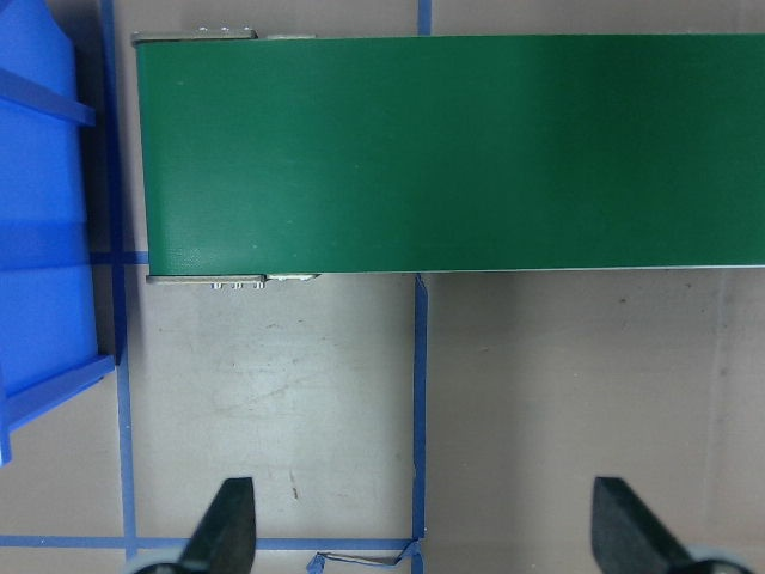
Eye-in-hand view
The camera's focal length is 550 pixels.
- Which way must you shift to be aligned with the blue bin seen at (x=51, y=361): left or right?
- left
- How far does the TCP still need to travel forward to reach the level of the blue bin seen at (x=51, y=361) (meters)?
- 0.215 m
